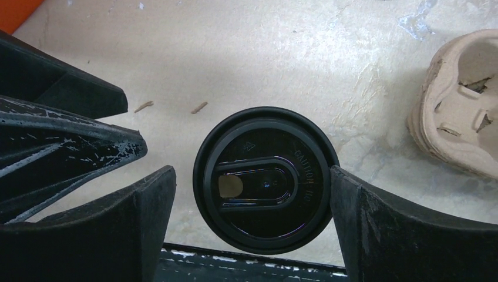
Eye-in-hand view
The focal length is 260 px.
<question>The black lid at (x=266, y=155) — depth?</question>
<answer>Looks like 0.142 metres.</answer>
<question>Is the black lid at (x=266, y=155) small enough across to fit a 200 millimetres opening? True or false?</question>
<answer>true</answer>
